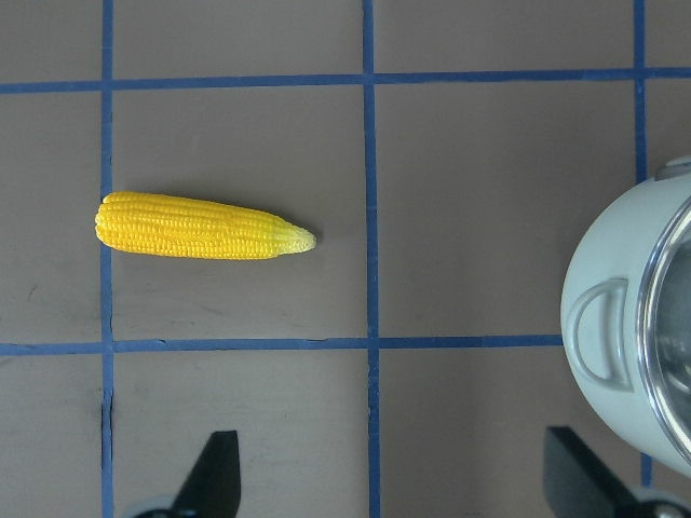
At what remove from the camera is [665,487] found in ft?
1.43

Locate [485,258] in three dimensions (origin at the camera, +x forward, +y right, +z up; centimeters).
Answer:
(44.5, 12.0, 0.0)

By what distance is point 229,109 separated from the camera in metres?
0.45

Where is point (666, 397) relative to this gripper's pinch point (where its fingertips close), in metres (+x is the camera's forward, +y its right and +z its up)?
(0.145, 0.182, -0.027)

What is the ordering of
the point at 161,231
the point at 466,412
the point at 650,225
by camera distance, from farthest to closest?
the point at 466,412
the point at 161,231
the point at 650,225

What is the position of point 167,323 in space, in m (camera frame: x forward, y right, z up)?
(0.450, -0.164, -0.059)

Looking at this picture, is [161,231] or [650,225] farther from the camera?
[161,231]

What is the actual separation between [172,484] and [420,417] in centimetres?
22.9

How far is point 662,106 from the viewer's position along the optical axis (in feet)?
1.46

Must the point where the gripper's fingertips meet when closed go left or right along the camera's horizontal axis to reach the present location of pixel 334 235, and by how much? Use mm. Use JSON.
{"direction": "left", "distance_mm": 26}

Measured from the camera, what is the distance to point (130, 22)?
0.46 m

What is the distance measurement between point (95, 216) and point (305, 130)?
20.6cm

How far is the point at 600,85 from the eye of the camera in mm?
447

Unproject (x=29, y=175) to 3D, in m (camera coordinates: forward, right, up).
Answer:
(0.455, -0.293, 0.076)

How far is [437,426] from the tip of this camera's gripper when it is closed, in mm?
302

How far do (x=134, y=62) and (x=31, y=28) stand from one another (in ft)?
0.34

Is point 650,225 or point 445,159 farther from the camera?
point 445,159

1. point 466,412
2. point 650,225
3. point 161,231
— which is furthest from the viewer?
point 466,412

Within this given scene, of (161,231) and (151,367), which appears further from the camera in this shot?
(151,367)

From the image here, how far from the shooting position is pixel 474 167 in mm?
447

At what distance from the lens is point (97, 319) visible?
1.479 feet

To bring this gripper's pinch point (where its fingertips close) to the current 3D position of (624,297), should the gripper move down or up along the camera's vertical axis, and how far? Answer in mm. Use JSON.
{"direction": "up", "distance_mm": 33}

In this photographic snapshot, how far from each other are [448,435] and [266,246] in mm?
230

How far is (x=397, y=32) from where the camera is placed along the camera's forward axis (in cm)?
45.2

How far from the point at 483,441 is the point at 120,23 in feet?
1.64

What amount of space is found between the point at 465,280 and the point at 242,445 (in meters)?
0.25

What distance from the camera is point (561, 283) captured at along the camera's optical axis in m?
0.44
